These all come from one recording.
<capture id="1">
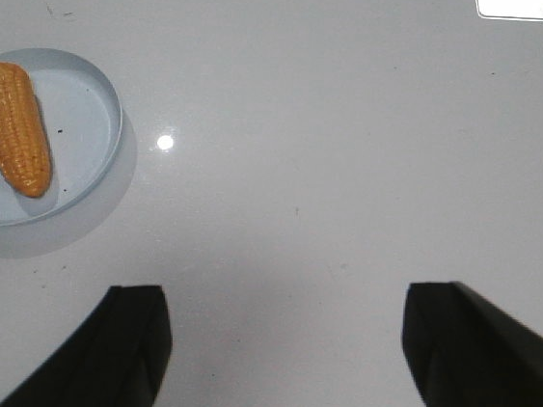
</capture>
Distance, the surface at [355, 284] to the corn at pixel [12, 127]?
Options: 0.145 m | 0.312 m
0.312 m
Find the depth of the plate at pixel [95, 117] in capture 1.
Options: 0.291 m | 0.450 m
0.450 m
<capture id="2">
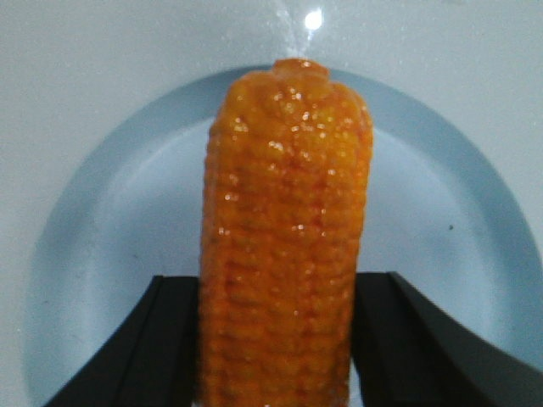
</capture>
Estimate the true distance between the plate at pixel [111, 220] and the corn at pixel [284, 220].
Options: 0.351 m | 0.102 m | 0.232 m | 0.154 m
0.102 m
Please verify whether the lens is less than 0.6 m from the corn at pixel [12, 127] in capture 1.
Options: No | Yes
Yes
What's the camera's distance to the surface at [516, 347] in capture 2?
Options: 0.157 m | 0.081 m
0.157 m
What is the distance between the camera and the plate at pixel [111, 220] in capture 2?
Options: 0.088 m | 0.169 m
0.169 m
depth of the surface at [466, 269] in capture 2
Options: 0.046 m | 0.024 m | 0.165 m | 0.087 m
0.165 m
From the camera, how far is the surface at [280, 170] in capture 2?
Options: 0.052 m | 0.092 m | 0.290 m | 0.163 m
0.092 m
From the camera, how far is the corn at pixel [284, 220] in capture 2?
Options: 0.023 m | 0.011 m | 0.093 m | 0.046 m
0.093 m
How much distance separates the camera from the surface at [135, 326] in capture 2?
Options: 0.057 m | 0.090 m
0.090 m
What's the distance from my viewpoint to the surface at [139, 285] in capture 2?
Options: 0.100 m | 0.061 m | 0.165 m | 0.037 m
0.165 m
